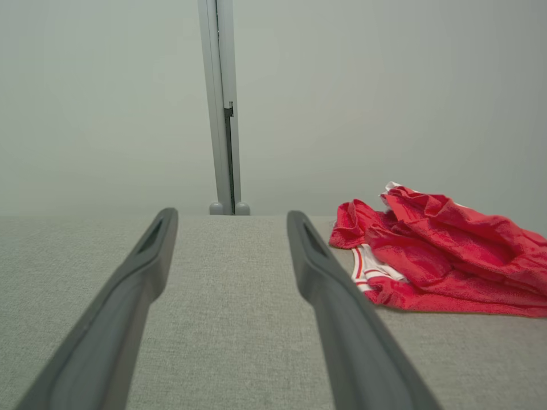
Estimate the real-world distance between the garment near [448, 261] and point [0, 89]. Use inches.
Approximately 37.7 in.
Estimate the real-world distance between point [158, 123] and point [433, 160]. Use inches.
Approximately 25.1 in.
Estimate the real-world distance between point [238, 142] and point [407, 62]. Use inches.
Approximately 14.9 in.
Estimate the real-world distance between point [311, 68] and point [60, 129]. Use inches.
Approximately 24.6 in.
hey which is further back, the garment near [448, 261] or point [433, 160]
point [433, 160]
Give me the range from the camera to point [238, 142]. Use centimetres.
Maybe 65.3 cm.
